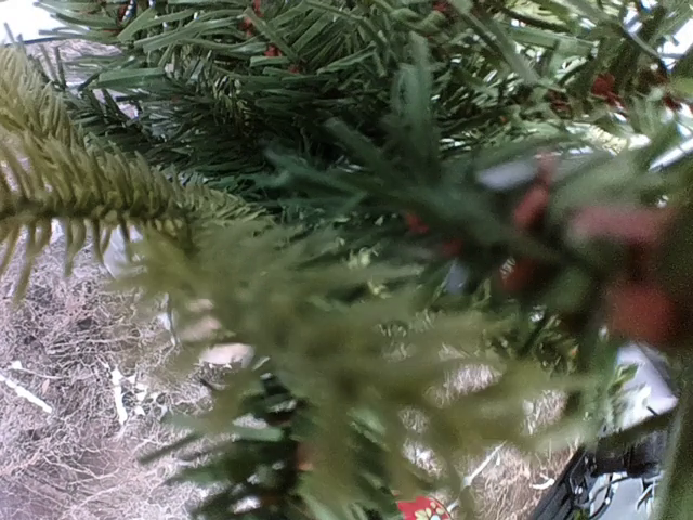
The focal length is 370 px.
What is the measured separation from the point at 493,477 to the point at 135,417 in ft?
1.186

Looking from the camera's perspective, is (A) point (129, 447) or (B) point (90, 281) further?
(B) point (90, 281)

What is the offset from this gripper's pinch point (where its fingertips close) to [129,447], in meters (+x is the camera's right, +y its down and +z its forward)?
(-0.147, 0.076, 0.116)

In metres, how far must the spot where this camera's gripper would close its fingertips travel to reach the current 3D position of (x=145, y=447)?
0.198

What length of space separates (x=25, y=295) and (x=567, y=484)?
2.142ft

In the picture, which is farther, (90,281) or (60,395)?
(90,281)

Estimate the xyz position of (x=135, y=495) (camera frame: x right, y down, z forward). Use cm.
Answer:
(-14.0, 16.3, 19.6)

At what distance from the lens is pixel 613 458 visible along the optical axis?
0.399 metres

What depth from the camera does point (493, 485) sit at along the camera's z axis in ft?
1.101

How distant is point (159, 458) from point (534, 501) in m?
0.430

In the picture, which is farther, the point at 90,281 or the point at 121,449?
the point at 90,281

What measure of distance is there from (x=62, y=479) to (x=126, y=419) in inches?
2.71

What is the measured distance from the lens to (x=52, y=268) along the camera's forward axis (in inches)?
8.83

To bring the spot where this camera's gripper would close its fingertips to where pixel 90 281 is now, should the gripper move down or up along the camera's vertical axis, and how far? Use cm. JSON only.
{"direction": "up", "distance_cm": 3.9}

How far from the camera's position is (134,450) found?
20.9 centimetres

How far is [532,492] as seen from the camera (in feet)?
1.178

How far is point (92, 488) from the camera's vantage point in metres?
0.183

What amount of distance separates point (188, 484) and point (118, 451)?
55 mm

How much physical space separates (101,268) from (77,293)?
27mm

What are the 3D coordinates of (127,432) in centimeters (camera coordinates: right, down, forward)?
(-14.7, 12.0, 21.2)

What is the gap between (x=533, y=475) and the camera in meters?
0.370

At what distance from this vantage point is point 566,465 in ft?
1.332

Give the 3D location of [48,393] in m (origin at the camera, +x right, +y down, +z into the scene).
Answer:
(-0.201, 0.092, 0.193)

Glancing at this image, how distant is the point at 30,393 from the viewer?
18.6 cm
